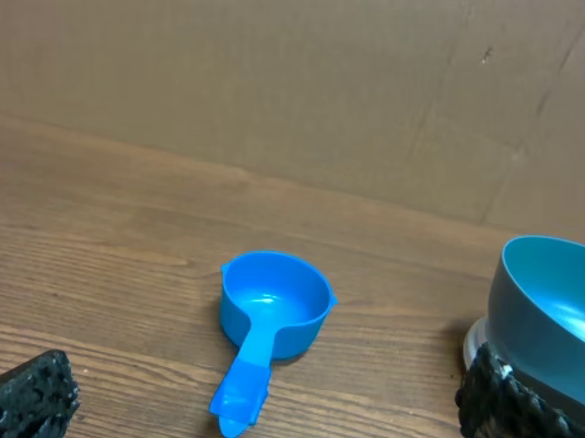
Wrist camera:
To line up with the blue bowl at (583, 310), the gripper must shift right.
The small blue plastic handled scoop sits 10.6 inches from the gripper's fingertips.
The along-axis distance from the fingertips to the blue bowl at (583, 310) works out to 9.1 inches.
